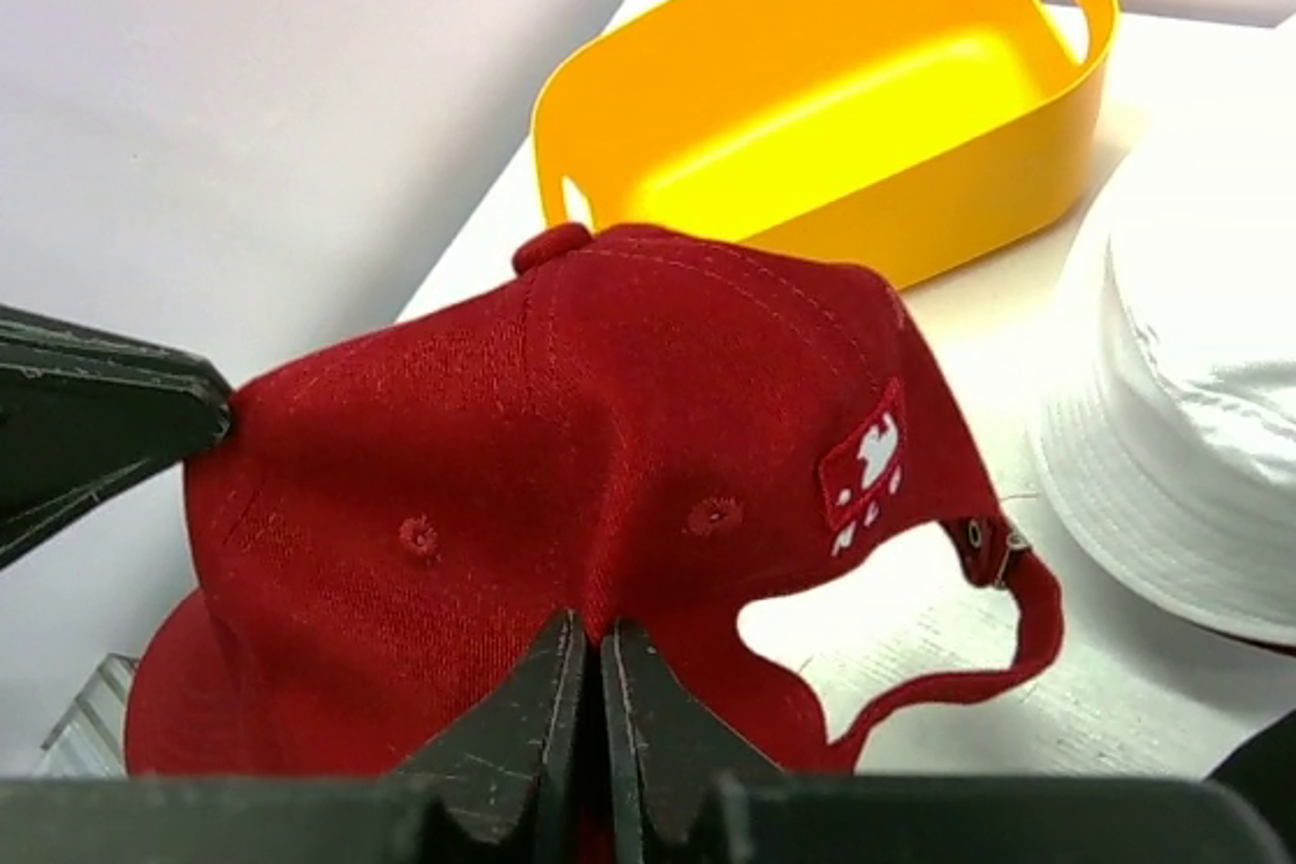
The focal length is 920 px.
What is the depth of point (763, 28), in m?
0.595
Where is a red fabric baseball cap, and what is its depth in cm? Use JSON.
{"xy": [664, 432], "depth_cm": 13.9}
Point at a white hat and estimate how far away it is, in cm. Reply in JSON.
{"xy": [1185, 438], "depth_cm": 28.2}
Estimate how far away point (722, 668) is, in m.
0.158
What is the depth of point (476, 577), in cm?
15.5
